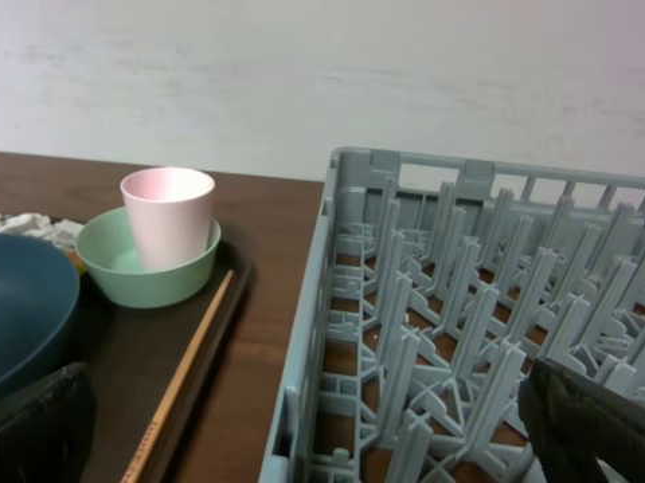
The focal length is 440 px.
Side of the pale mint-green bowl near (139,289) with respect to the end effector: left or right?
I'm going with left.
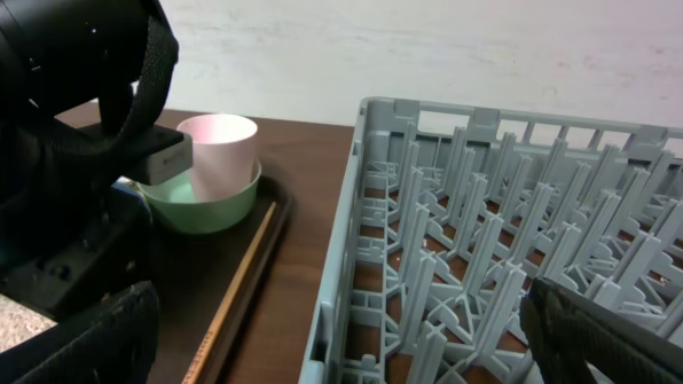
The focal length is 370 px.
Side of the pale mint-green bowl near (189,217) with respect to the end effector: left or right?
I'm going with left.
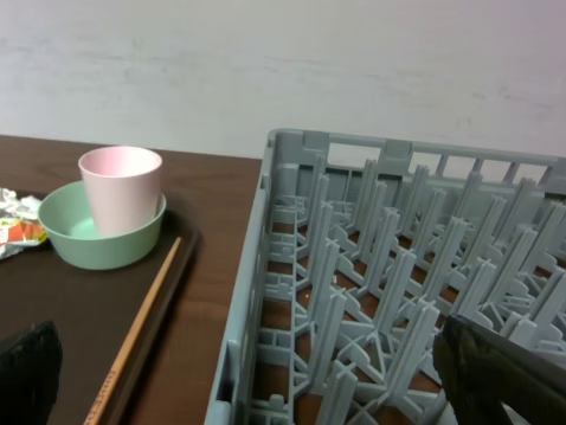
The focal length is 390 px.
Side of the small pink cup with respect to the end effector: left or right?
I'm going with left.
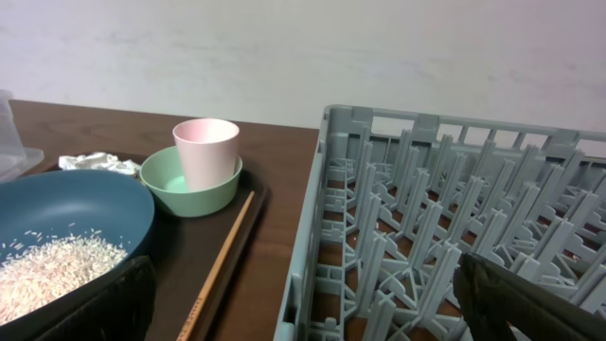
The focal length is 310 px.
Side of the dark-blue bowl near (62,203) with respect to the end effector: left or right?
I'm going with left.
